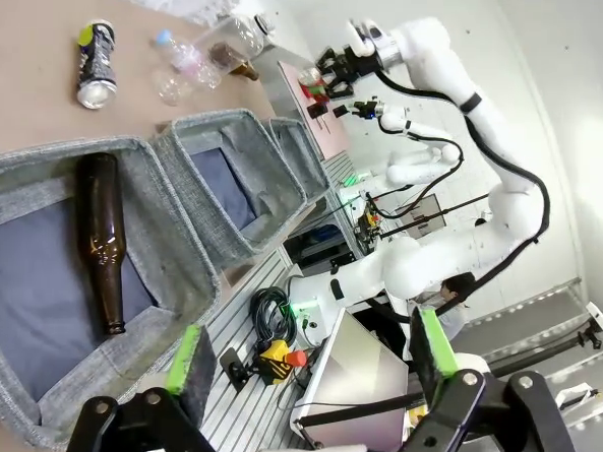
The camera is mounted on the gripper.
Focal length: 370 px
For the point at column 354, row 324 versus the point at column 503, row 340, the deeper object is the point at column 503, row 340.
The point at column 123, row 335 is at a depth of 36 cm.
Between the point at column 28, row 249 and the point at column 224, row 5, the one more in the foreground is the point at column 28, row 249.
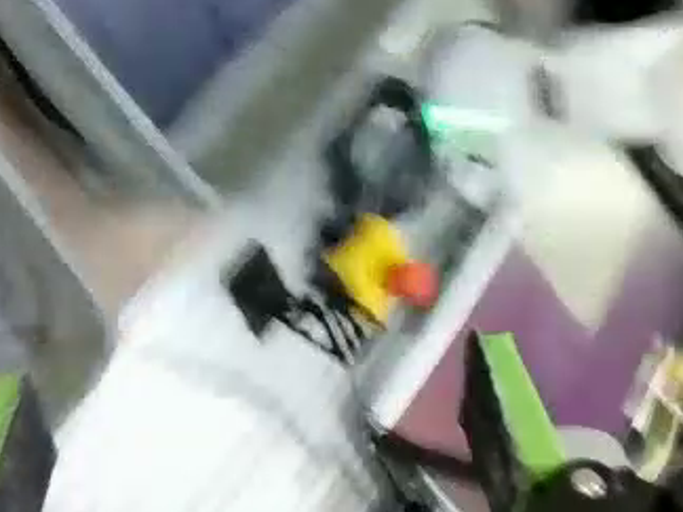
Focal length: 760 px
For the point at column 60, row 319 versus the point at column 178, row 367, the deeper object is the point at column 178, row 367.
The point at column 397, row 506 is at a depth of 89 cm.
Between the point at column 291, row 76 and the point at column 3, row 475, the one more in the foreground is the point at column 3, row 475.
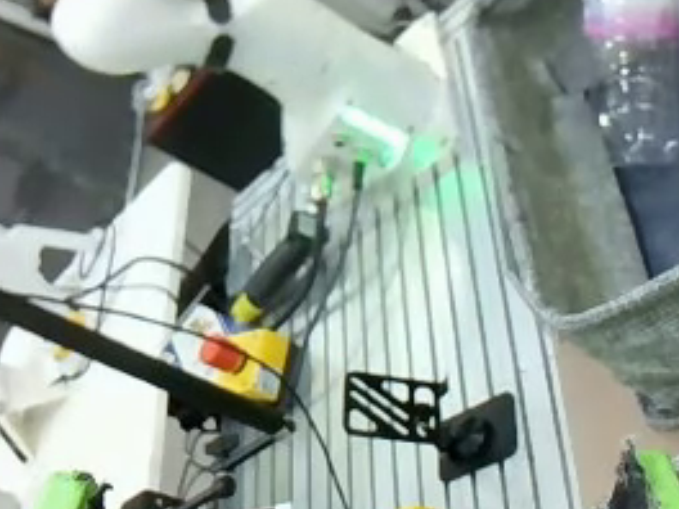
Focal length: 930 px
For the point at column 484, row 407 versus the point at column 114, row 312, the deeper object is the point at column 114, row 312.
The point at column 181, row 392 is at a depth of 77 cm.
Between the point at column 639, row 194 and the point at column 531, row 332, the one more in the foreground is the point at column 639, row 194.
